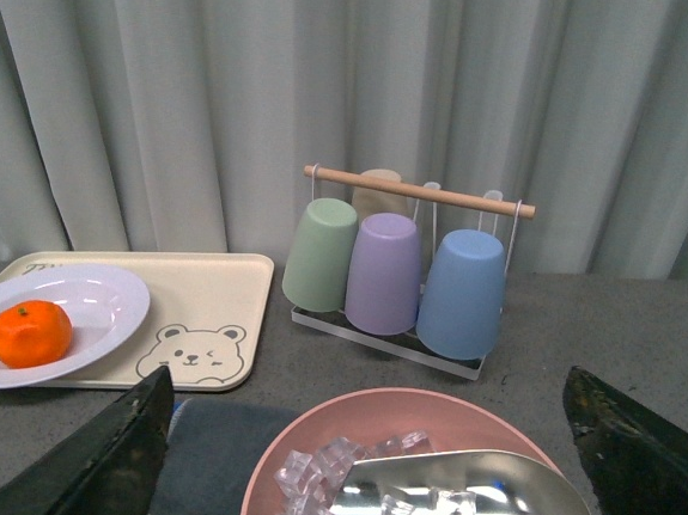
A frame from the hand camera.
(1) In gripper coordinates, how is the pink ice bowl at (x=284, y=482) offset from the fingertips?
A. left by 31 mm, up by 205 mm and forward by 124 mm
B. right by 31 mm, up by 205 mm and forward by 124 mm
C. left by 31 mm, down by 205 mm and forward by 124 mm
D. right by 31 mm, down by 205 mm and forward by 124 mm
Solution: C
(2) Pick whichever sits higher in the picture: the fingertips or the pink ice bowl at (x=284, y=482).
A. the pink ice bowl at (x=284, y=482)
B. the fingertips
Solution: B
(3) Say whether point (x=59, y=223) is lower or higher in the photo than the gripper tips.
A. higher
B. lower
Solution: A
